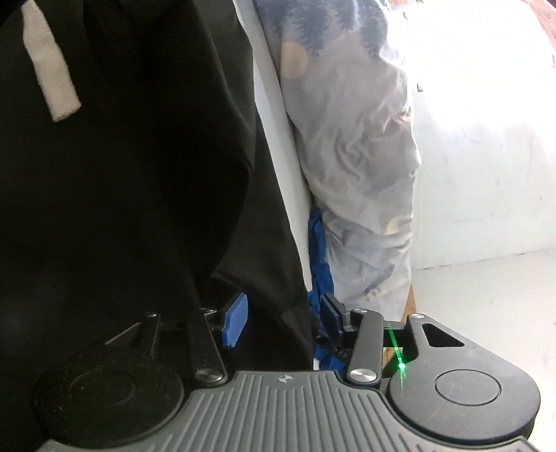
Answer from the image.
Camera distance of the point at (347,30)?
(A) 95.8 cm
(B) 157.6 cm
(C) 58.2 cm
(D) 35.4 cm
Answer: (D)
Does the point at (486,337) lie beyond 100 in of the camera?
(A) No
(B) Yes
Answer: (A)
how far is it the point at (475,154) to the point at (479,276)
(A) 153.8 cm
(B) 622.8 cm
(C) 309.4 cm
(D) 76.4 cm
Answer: (D)
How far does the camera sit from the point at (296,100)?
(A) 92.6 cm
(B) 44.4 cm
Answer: (B)
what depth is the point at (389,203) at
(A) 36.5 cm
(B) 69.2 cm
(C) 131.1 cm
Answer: (B)
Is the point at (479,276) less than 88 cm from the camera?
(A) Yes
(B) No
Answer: (B)
